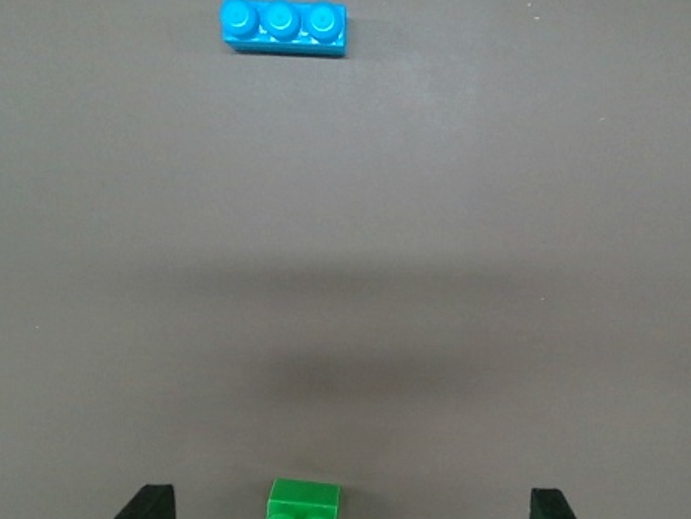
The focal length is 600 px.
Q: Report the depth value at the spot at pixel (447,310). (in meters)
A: 0.542
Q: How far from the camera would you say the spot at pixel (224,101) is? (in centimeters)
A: 51.8
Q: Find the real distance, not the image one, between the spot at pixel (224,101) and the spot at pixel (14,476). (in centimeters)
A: 40.4
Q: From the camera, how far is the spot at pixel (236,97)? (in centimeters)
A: 51.7
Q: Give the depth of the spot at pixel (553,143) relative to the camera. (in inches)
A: 20.2
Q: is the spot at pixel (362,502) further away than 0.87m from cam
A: No.
